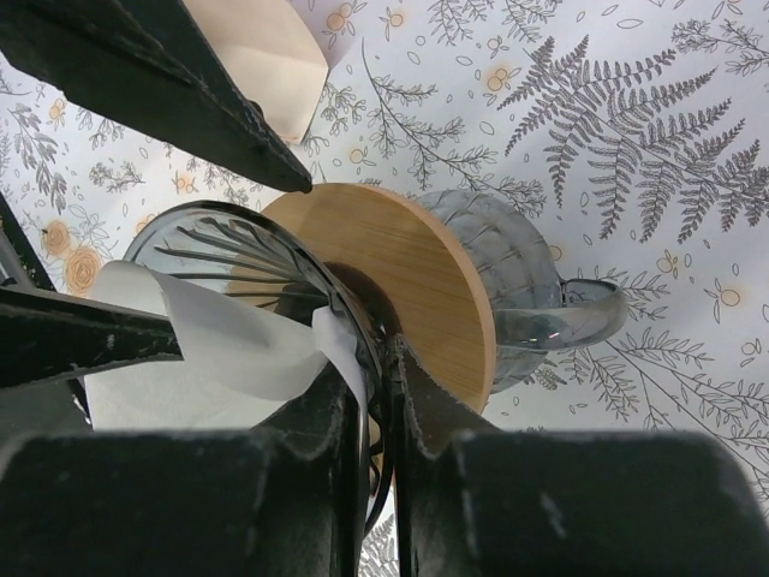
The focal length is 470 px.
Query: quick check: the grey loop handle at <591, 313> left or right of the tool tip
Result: right
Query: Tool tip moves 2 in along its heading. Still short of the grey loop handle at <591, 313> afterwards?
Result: no
